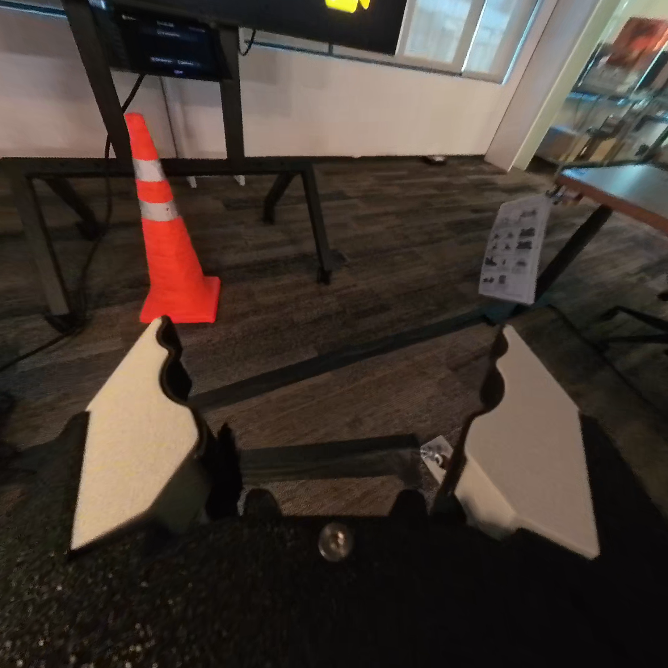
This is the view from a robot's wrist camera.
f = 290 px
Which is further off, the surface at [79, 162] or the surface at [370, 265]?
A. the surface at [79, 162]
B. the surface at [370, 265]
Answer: B
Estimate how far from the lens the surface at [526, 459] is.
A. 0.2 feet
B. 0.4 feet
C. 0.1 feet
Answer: A
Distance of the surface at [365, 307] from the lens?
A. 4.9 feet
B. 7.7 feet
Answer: A
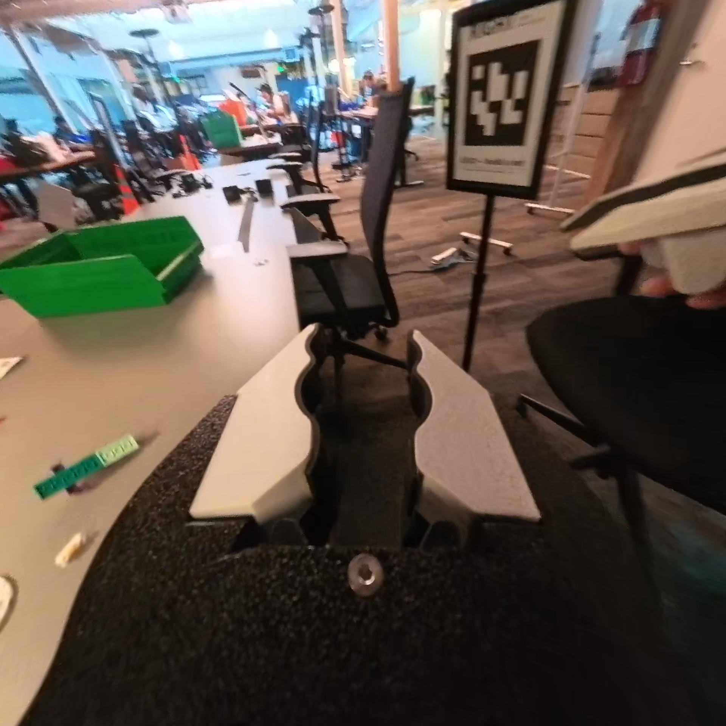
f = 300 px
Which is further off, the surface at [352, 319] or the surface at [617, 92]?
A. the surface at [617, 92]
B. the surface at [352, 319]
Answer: A
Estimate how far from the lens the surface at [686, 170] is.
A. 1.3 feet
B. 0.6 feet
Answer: B
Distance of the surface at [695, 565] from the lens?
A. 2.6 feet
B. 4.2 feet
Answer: A
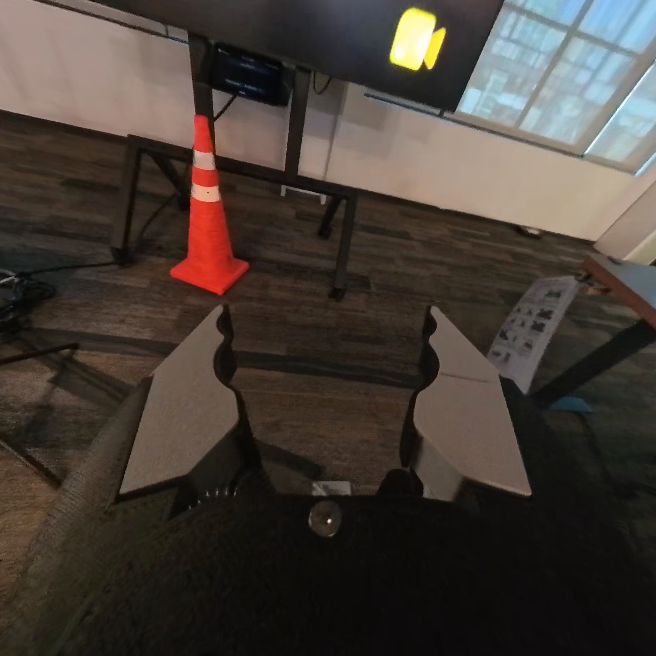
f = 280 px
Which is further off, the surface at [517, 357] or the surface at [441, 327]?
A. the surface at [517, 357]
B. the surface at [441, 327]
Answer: A
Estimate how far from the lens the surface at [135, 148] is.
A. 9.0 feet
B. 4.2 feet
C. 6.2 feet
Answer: B
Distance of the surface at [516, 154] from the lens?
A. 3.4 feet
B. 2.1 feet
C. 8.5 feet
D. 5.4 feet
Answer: C
